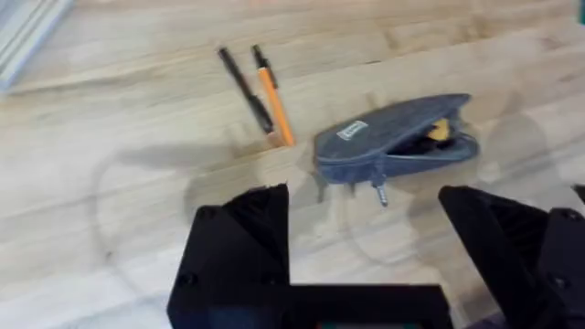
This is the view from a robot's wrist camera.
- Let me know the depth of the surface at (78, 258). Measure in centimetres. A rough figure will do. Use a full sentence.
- The camera's distance to the surface at (78, 258) comes out to 39 cm.
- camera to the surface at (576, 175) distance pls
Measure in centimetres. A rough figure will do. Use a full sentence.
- Relative to the camera, the surface at (576, 175) sits at a depth of 62 cm.
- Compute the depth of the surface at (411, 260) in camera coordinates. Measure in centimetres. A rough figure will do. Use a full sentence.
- The image puts the surface at (411, 260) at a depth of 52 cm.
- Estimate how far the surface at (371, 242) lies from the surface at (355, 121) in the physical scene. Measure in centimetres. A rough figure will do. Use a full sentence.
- The surface at (371, 242) lies at a distance from the surface at (355, 121) of about 18 cm.
